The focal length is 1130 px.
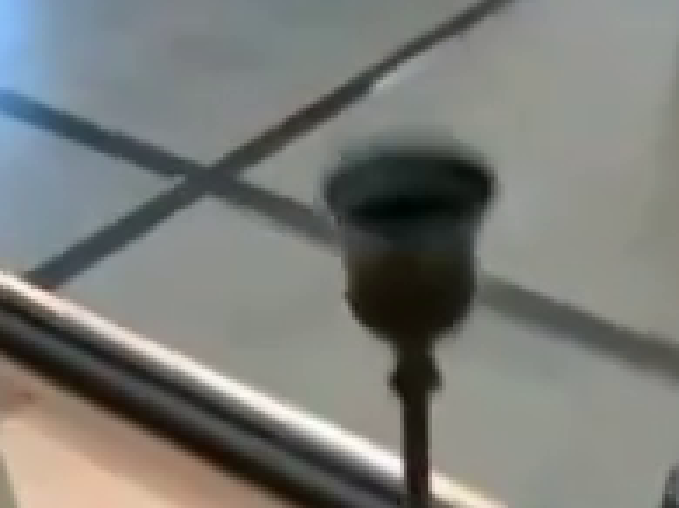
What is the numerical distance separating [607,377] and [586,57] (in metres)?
1.112

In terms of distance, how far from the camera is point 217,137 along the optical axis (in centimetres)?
237.2

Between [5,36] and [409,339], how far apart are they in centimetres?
273.9

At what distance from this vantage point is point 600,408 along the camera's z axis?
64.77 inches

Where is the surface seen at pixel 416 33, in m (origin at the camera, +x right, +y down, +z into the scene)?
(0.191, -0.513, 2.738)

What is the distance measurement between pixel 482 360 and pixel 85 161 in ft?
3.164

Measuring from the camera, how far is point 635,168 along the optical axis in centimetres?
220.3

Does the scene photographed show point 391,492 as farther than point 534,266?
No

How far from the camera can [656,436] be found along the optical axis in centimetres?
158.9

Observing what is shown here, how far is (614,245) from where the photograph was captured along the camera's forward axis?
1.995 meters

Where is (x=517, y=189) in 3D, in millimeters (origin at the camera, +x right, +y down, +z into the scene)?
(343, -121, 2162)

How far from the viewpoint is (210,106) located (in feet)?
8.146

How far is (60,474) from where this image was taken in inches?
17.16

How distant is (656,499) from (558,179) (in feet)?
2.748

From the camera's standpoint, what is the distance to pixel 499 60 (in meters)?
2.602

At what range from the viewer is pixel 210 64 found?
2635 millimetres

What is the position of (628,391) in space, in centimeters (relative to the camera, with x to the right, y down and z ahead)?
(44.2, 20.8, 167.8)

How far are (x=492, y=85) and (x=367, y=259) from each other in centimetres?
236.3

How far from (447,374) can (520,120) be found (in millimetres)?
819
